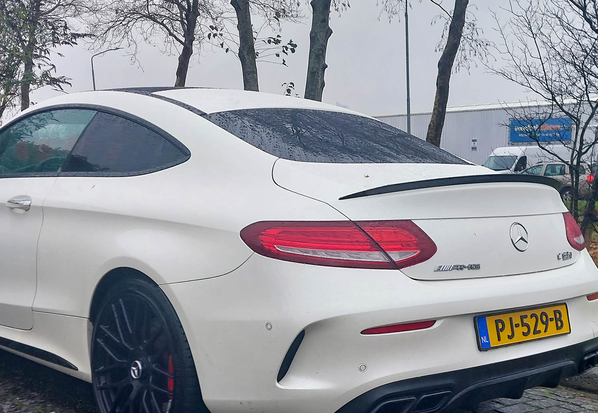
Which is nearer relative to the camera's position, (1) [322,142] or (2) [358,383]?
(2) [358,383]

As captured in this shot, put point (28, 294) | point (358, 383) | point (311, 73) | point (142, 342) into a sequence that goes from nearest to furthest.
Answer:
1. point (358, 383)
2. point (142, 342)
3. point (28, 294)
4. point (311, 73)

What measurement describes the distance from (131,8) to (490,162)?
11683mm

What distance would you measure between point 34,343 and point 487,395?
7.18ft

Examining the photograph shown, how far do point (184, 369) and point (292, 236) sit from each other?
2.28 feet

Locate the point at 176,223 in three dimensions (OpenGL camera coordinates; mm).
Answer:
(-479, -66, -3226)

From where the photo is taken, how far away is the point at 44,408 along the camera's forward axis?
13.7ft

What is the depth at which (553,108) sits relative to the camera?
10247 mm

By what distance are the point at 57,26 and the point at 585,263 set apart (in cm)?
1455

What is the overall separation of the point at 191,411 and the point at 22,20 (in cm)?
746

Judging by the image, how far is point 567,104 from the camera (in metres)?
10.0

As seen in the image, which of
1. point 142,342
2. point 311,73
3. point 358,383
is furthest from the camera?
point 311,73

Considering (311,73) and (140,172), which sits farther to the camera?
(311,73)

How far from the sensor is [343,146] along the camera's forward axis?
3545 millimetres

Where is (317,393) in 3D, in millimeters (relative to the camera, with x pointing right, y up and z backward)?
(61, -639, -2818)

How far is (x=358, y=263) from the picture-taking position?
2.86 metres

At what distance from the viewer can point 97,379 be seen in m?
3.60

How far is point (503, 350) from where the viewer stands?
121 inches

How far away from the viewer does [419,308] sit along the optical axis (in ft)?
9.39

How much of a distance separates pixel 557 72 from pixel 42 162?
7.24 meters

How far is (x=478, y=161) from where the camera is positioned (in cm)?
3177

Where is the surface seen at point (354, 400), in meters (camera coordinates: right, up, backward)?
(0.19, -0.66, -2.80)

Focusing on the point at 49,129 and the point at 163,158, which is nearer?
the point at 163,158
